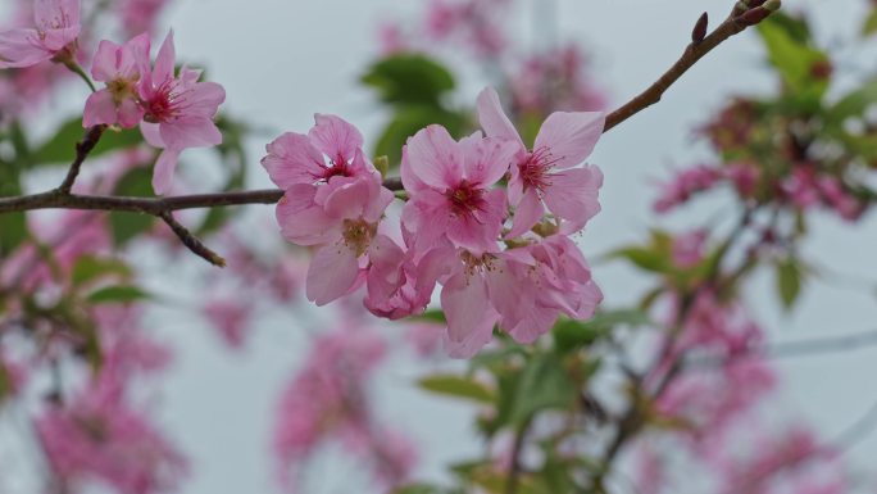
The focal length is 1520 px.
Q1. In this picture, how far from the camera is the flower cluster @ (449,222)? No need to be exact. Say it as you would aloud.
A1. Three hundred thirty-six millimetres

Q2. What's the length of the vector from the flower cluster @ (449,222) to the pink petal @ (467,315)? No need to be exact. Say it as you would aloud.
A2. Twenty-seven millimetres

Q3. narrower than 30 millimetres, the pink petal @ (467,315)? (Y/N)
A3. Y

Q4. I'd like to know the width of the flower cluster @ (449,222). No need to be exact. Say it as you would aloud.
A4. Sixty-eight millimetres

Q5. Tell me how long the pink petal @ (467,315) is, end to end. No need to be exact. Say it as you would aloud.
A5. Nineteen millimetres

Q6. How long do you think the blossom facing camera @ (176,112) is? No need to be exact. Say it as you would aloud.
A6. Thirty-eight millimetres

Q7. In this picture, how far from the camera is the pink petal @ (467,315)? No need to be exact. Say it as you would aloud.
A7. Three hundred fifty-three millimetres

